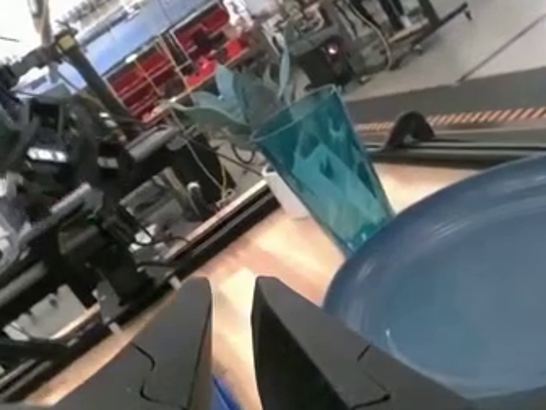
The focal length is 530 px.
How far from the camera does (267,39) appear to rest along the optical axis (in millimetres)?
4825

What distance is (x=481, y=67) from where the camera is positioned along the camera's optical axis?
3.82 metres

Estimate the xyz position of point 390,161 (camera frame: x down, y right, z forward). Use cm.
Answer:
(-5.5, 14.7, 71.4)

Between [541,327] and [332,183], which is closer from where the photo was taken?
[541,327]

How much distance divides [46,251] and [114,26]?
12.035ft

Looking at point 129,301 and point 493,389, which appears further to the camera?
point 129,301

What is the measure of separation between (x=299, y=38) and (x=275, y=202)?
4.38 m

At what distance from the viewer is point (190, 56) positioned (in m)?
4.64

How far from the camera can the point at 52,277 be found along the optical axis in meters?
1.20

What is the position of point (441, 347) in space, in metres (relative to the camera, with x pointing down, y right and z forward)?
(0.097, 0.112, 0.381)

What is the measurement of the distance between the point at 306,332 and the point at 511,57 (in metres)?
4.01

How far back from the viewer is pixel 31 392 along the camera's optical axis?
71.6 cm

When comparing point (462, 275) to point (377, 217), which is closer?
point (462, 275)

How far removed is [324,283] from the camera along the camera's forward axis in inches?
21.14

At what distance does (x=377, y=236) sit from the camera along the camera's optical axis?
0.49 metres

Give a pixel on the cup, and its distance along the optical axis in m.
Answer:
(330, 160), 0.501 m

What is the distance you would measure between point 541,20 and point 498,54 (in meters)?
0.42

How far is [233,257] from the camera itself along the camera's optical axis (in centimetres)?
73.0
